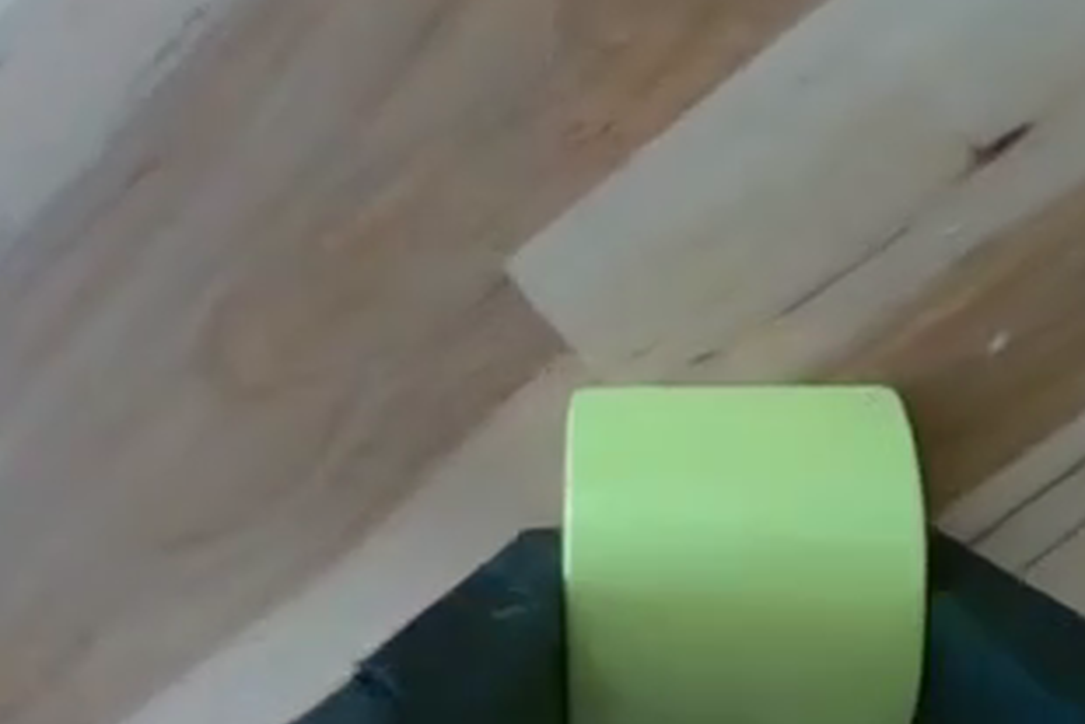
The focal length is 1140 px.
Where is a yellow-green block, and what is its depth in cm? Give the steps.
Position in the image: (743, 564)
Edge pixels: (565, 571), (925, 571)
Apparent size = 925 - 565 = 360 px
Physical size ≈ 2.8 cm
Depth = focal length × physical size / apparent size = 1140 × 2.8 / 360 = 8.9 cm
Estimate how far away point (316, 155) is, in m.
0.09
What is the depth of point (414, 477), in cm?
10.4
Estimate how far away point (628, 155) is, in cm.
9.3
